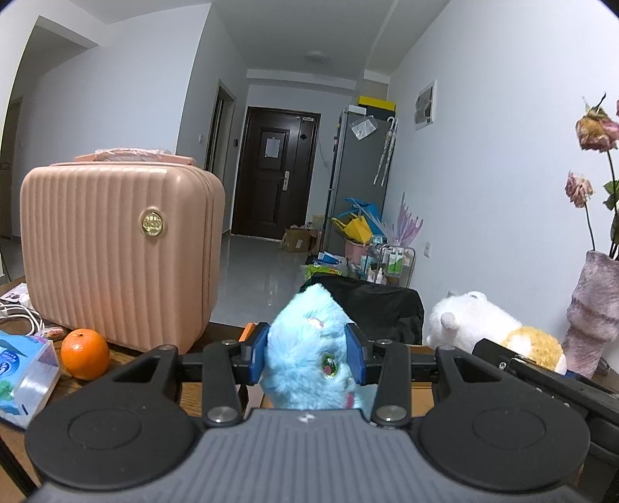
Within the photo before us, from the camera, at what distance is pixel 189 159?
34.0 cm

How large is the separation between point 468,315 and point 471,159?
1382mm

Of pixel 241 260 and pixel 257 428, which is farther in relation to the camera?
pixel 241 260

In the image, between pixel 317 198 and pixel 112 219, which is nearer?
pixel 112 219

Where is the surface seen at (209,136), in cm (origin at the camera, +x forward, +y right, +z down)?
(299.6, -113.9, -142.0)

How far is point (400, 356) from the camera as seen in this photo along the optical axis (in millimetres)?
91

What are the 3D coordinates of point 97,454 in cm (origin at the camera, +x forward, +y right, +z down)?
(3.6, -4.2, 3.9)

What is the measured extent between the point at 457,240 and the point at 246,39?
130.17 inches

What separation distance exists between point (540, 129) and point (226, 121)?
3685 mm

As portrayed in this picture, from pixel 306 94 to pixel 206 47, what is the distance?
220.9 centimetres

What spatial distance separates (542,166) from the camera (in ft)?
2.375

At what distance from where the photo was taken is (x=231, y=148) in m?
3.923

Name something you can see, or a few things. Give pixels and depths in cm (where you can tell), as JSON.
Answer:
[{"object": "hamster", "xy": [495, 329], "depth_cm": 16.4}, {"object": "black bag", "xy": [379, 306], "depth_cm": 109.9}, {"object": "wooden table", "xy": [420, 395], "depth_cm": 32.7}, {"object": "pink ribbed hard case", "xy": [120, 248], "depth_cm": 27.2}, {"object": "fluffy light blue plush toy", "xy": [310, 348], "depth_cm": 12.4}, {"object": "tissue pack", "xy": [23, 379]}]

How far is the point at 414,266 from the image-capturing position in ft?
6.139

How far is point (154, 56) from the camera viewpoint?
6.459 ft

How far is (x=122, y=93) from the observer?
2044 mm

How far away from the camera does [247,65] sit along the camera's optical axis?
3.584 m

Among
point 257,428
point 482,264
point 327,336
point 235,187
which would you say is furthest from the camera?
point 235,187
